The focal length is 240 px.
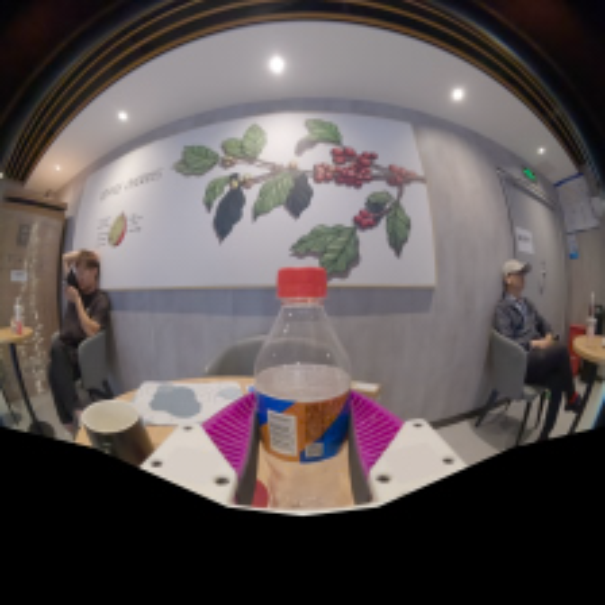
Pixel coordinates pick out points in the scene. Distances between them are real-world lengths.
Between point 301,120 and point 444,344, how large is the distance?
1.736m

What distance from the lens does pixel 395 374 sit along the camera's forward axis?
1358 millimetres

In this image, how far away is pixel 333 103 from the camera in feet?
3.860

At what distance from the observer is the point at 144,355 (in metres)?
1.419

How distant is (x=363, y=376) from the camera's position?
1.364m

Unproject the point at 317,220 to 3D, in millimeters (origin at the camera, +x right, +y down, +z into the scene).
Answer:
(81, -450, 1253)

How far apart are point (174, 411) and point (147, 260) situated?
4.397ft

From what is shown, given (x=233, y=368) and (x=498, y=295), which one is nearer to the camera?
(x=233, y=368)

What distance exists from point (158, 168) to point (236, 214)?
815 millimetres

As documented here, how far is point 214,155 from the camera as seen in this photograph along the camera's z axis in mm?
1238

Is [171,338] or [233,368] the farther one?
[171,338]

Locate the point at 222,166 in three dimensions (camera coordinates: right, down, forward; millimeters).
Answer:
(-499, -847, 1242)

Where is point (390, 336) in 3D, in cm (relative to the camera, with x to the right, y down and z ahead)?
(52.1, 20.6, 133.1)

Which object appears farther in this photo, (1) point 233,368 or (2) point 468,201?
(2) point 468,201

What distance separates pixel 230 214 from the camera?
4.158 ft

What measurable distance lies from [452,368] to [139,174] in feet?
8.915

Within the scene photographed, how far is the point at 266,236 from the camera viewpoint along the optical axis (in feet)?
4.172

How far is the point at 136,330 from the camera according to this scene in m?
1.403

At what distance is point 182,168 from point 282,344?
5.482ft

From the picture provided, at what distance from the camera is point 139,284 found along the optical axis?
1346 mm

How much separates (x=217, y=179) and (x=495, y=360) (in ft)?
7.236
